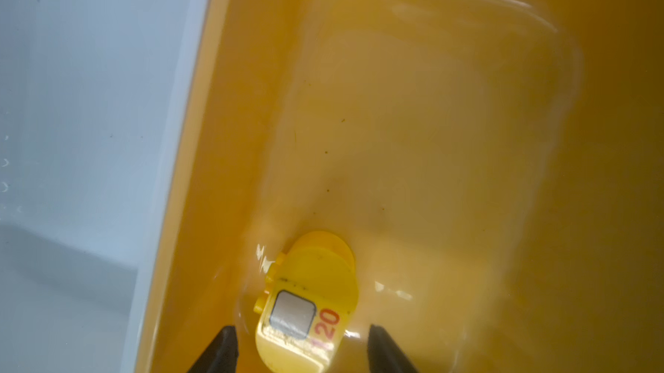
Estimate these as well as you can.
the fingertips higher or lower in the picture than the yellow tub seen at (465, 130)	lower
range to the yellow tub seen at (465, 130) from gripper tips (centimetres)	12.5
